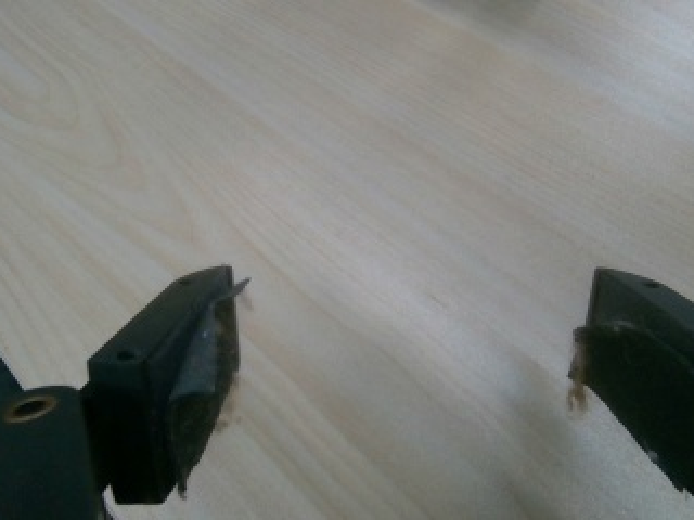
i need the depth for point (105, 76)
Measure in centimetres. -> 19.0 cm
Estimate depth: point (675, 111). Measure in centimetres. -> 15.5 cm
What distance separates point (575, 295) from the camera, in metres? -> 0.130 m
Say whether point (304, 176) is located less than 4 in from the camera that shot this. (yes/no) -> no
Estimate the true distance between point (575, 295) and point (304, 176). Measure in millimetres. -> 92 mm
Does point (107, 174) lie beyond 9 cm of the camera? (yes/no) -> yes
